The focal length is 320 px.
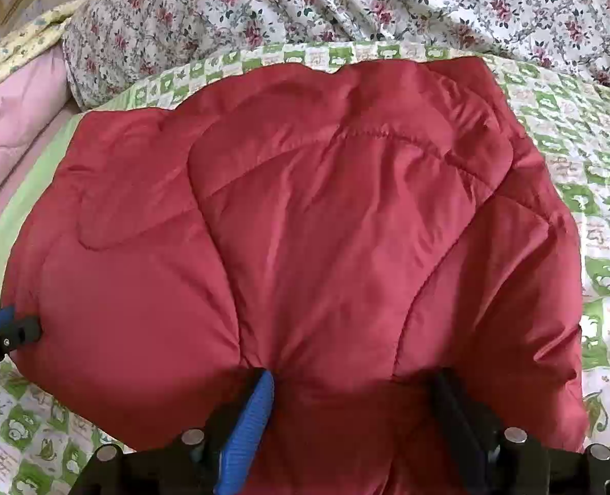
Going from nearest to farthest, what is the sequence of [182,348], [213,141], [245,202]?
[182,348] < [245,202] < [213,141]

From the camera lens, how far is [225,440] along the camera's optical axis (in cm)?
6.6

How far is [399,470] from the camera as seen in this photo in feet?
0.248

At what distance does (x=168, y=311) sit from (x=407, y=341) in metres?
0.090

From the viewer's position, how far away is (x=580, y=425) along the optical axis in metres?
0.054

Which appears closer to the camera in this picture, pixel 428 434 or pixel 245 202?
pixel 428 434

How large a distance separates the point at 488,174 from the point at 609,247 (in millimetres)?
152

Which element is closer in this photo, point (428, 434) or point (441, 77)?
point (428, 434)

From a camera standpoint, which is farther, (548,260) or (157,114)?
(157,114)

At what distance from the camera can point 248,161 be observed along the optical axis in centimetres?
15.0

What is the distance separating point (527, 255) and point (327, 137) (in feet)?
0.350

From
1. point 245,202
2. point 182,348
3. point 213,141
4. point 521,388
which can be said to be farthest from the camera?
point 213,141

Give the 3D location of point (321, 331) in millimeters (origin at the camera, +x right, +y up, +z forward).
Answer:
(5, -27, 99)

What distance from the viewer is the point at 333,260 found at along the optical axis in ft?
0.358

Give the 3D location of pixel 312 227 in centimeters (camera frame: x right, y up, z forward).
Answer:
(0.3, 0.7, 11.8)

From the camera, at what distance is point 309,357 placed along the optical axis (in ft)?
0.321

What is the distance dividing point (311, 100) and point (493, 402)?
17.3 cm

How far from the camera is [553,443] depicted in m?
0.055

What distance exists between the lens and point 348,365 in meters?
0.094

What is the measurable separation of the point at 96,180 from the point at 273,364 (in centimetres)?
22.7

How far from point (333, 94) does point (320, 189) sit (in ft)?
0.265

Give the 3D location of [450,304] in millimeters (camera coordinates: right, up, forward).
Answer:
(49, -19, 98)

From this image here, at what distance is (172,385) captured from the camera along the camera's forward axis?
102mm
